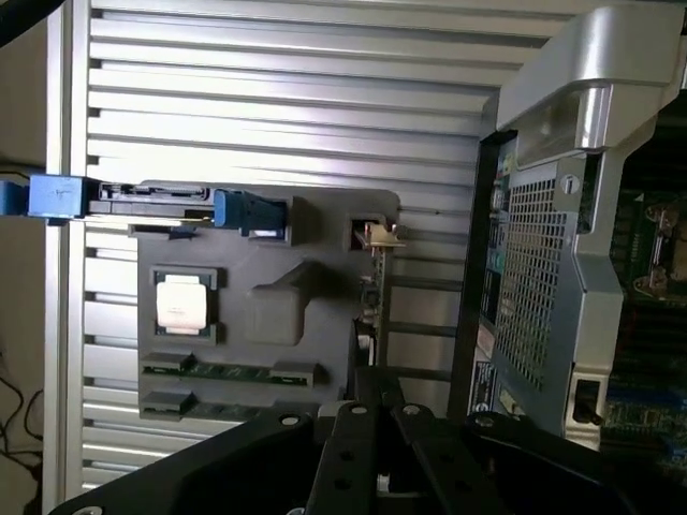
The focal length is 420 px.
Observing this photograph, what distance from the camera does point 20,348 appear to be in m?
1.290

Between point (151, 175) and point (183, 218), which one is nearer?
point (183, 218)

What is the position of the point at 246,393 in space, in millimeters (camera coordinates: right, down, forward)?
(-84, 114, 367)

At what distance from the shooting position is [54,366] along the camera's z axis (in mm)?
382

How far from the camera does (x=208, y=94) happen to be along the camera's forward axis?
1.156 ft

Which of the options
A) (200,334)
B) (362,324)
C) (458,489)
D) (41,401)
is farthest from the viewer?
(41,401)

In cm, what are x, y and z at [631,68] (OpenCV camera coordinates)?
(11.8, -7.9, 17.1)

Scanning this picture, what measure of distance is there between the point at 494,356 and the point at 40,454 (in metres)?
1.567

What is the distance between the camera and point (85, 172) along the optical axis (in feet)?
1.193

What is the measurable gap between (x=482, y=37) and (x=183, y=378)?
1.195 feet

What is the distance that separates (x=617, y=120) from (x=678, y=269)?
21.1 centimetres

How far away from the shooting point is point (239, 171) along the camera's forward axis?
0.357 metres

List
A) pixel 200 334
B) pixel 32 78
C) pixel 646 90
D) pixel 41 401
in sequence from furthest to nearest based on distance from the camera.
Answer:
pixel 41 401 > pixel 32 78 > pixel 200 334 > pixel 646 90

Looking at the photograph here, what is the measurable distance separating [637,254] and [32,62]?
1479mm

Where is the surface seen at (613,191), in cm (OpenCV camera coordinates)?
(12.3, -3.2, 19.1)

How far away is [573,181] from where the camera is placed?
0.191 metres

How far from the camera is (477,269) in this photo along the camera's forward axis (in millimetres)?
335

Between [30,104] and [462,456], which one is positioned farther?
[30,104]

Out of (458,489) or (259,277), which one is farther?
(259,277)

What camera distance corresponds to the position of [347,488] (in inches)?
3.00

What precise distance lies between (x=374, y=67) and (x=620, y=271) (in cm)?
25.2

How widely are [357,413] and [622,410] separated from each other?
32.7cm

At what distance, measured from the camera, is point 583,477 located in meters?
0.084
